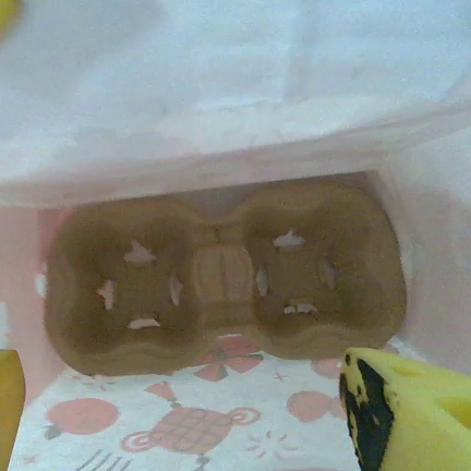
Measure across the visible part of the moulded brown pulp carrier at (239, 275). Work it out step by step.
Real size ≈ 21.6 cm
Edges: (47, 294), (399, 261)
Size in pixels = √((399 - 47)² + (294 - 261)²) = 354 px
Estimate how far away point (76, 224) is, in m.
0.279
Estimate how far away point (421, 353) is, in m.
0.231
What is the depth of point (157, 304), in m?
0.299
